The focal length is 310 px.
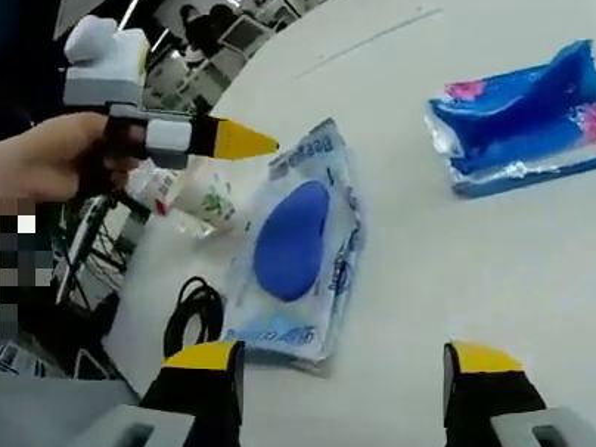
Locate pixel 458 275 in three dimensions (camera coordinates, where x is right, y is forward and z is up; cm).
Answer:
(8.9, 15.7, -3.0)

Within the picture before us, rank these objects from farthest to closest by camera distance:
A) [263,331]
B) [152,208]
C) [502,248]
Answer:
[152,208]
[263,331]
[502,248]

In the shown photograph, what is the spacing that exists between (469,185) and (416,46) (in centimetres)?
24.3

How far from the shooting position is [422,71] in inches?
11.03

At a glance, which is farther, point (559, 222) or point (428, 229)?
point (428, 229)

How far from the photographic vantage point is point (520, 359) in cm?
10.9

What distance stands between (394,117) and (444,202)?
0.398ft

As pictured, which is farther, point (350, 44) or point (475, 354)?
point (350, 44)

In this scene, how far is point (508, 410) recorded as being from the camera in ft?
0.185

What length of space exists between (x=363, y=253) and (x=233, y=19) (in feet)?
9.807

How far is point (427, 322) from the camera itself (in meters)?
0.155

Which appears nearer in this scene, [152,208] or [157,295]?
[152,208]

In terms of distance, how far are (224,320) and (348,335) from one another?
120 millimetres

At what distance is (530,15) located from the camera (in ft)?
0.674

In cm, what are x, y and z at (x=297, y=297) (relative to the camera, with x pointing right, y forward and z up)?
(-0.1, 22.8, -5.5)

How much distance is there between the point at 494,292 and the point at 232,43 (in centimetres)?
310.9

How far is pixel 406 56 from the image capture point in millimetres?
318

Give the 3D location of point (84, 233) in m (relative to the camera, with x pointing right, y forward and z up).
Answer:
(-0.472, 0.570, -0.028)

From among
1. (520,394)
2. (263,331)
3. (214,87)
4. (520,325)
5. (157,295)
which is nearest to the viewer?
(520,394)

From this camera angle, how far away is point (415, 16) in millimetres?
370

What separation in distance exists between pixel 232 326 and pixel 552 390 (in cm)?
23.0

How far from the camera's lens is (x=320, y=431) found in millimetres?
161

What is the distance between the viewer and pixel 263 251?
282 mm
